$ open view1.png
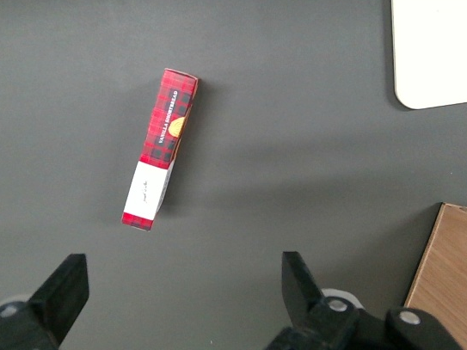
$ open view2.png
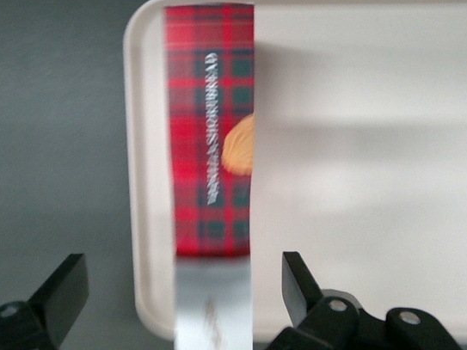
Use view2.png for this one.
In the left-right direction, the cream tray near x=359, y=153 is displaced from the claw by 132 mm to the right.
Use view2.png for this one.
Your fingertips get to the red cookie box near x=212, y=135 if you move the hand 15 mm to the right, 58 mm up and 7 mm forward.
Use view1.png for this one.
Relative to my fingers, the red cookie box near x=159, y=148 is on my left.
